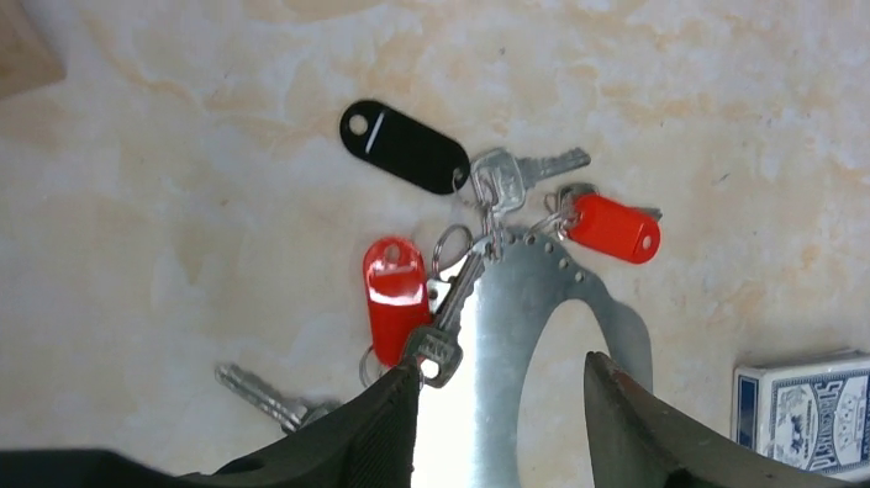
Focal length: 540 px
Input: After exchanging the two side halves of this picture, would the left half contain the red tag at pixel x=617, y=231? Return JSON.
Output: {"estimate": "yes"}
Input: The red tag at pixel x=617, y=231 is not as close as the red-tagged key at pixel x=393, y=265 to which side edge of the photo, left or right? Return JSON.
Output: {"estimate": "left"}
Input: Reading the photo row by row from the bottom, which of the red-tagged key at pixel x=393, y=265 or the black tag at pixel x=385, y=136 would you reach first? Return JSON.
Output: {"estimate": "the red-tagged key"}
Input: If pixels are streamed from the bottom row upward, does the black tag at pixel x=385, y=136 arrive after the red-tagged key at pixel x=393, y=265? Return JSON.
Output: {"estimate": "yes"}
